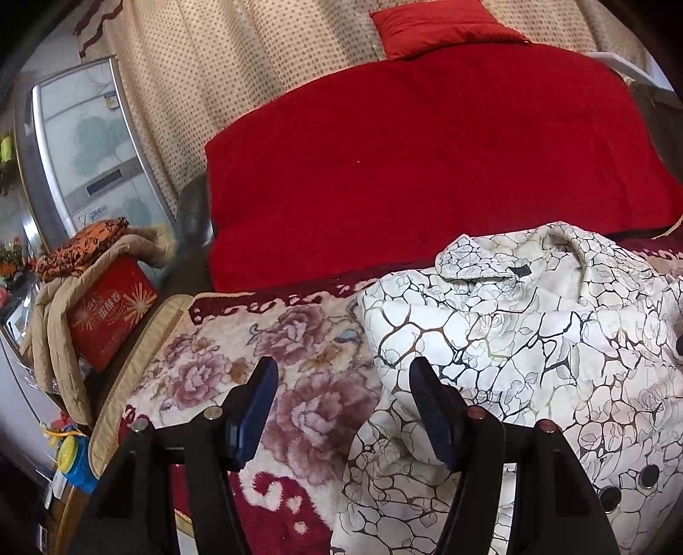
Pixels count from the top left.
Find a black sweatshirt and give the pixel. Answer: no black sweatshirt visible
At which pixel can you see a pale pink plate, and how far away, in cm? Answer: not in view
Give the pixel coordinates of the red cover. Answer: [427, 144]
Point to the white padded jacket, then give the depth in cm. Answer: [512, 354], 19.4 centimeters
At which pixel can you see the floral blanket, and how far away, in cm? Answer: [239, 363], 37.9 centimeters
